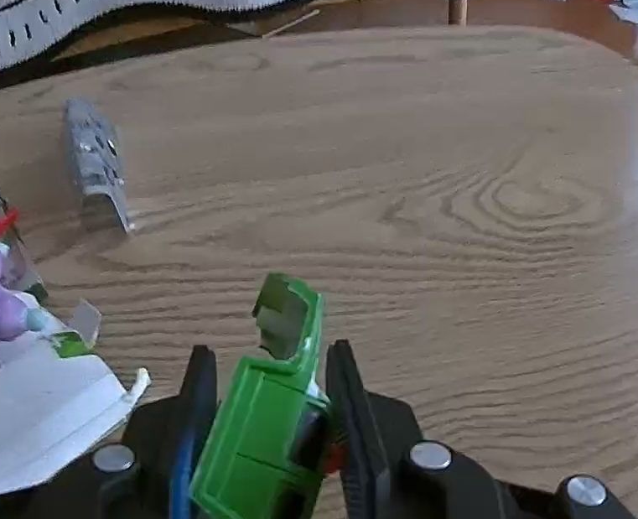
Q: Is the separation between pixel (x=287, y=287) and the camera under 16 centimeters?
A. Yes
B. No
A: A
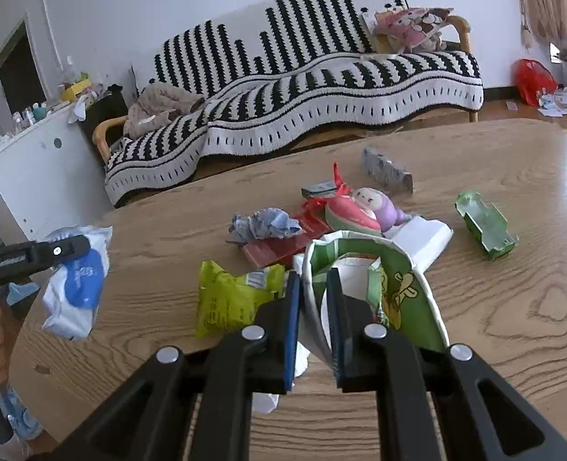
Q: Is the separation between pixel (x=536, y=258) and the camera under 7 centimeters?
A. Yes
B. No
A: B
